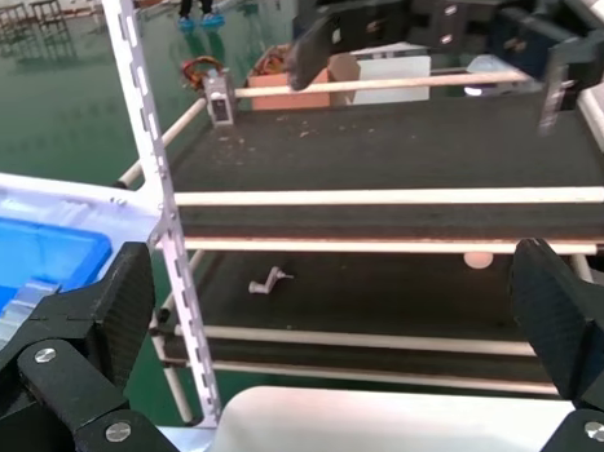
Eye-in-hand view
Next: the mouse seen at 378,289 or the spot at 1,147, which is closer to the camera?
No mouse in this image
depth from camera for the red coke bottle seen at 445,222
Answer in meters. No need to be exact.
Not in frame
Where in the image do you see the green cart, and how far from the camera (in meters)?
Can't see any green cart
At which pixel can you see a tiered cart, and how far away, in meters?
395,172, 1.3 m
